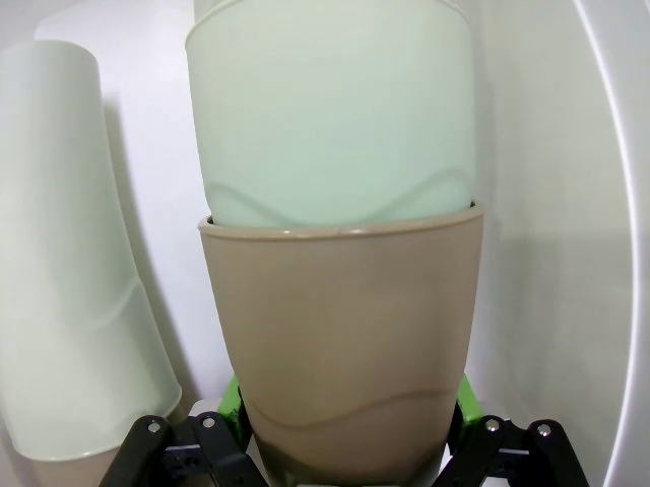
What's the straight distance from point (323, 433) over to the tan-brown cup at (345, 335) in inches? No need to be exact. 1in
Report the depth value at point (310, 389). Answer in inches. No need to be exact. 3in
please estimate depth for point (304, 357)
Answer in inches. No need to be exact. 3in
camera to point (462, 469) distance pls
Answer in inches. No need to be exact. 3in
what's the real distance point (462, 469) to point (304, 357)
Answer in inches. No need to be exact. 2in
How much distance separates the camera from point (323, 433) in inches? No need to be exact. 3in
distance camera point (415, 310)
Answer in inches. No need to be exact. 3in
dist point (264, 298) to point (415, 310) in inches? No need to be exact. 1in
